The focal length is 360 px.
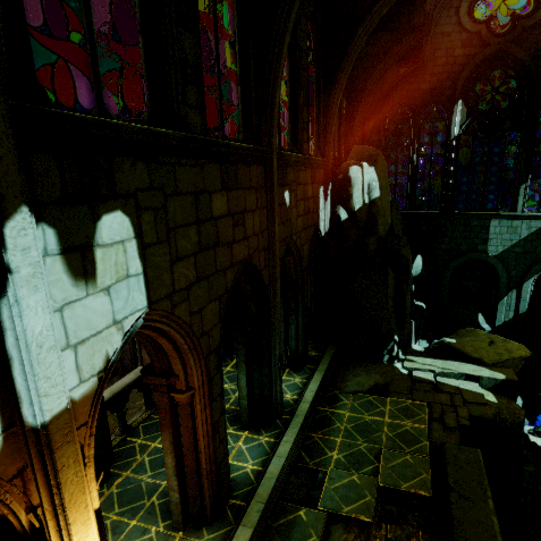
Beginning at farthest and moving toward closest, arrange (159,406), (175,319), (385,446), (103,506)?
1. (385,446)
2. (103,506)
3. (159,406)
4. (175,319)

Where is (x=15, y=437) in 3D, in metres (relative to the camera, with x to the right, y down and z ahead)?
(-2.22, 1.47, 3.43)

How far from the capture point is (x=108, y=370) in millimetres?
4484

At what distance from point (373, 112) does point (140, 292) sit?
22.6 metres

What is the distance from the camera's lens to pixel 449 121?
21.6m

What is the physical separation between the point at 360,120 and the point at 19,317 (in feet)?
59.8

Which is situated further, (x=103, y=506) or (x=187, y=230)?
(x=103, y=506)

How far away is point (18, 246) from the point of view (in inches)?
126

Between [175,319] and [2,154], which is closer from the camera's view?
[2,154]

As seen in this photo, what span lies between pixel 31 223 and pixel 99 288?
1.08m

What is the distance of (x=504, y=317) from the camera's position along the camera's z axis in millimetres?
23020

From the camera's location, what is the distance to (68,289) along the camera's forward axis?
3829 millimetres

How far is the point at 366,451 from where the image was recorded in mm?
8958

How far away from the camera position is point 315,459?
8873 millimetres

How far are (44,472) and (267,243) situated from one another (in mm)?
5974

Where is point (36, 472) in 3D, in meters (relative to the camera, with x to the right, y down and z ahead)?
(-2.15, 1.88, 3.60)

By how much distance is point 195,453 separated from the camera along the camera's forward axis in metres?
6.64

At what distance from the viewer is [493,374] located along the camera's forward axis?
11.8 meters

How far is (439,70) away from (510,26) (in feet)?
13.8

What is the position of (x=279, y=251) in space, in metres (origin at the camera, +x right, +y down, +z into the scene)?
(0.28, -0.51, 9.48)

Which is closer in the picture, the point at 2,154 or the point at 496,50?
the point at 2,154

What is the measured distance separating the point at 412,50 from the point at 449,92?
11.0ft

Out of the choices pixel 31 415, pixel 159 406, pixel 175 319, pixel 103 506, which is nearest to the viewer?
pixel 31 415
